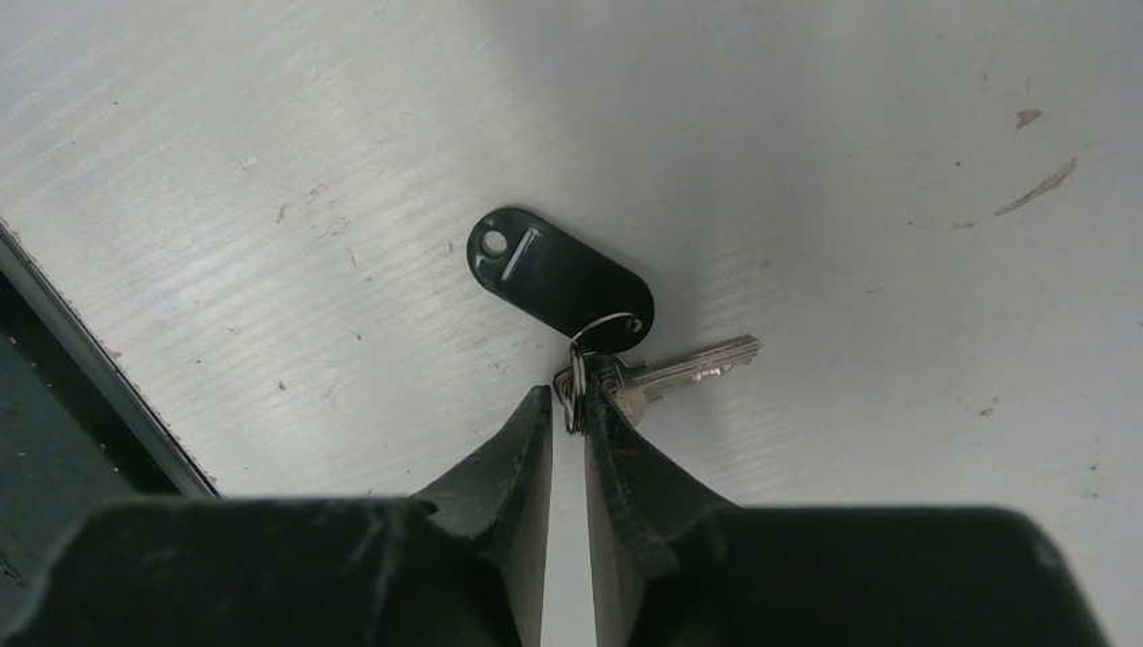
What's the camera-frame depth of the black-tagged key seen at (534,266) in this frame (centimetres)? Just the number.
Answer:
13.9
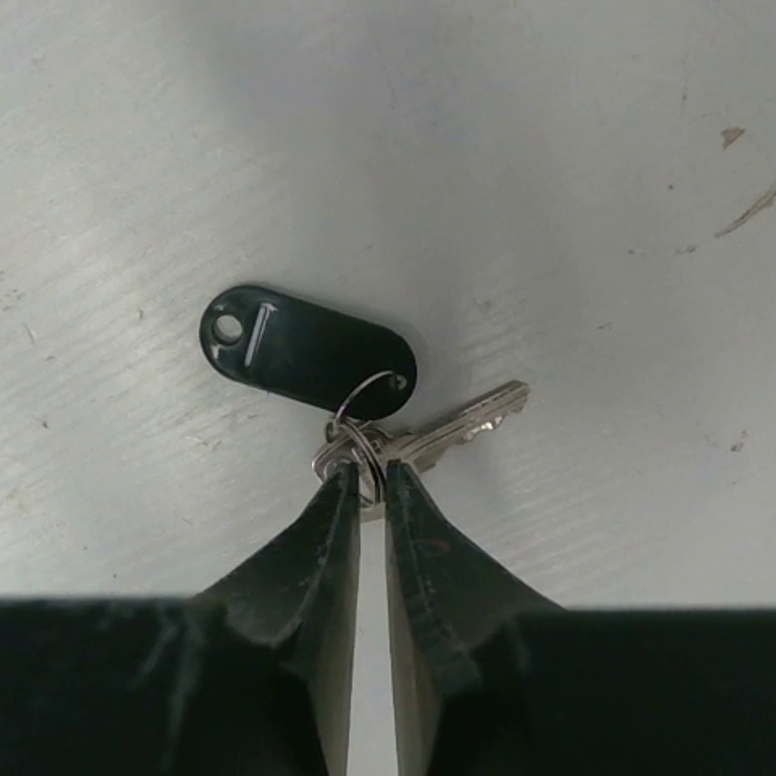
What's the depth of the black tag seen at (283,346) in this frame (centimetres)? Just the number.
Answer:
15.2
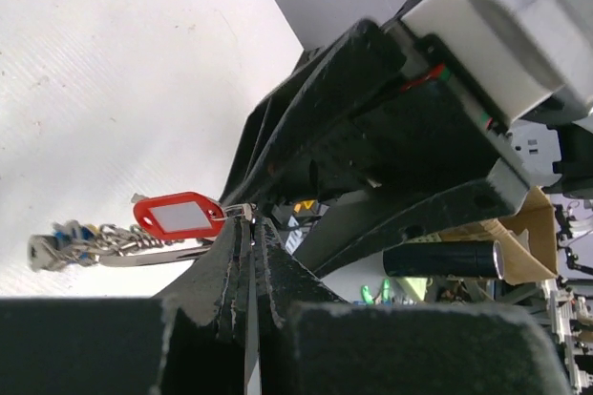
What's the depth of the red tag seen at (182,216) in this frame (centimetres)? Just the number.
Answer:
17.5
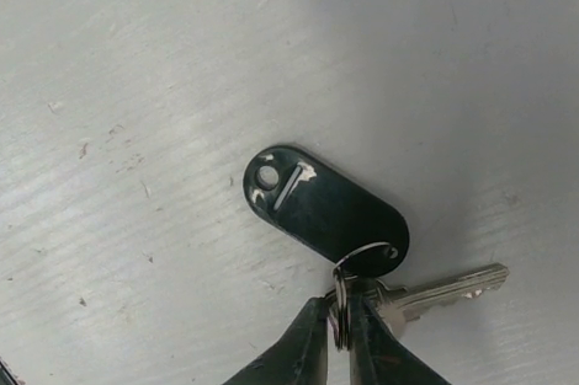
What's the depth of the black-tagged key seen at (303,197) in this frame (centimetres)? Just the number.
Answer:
14.2
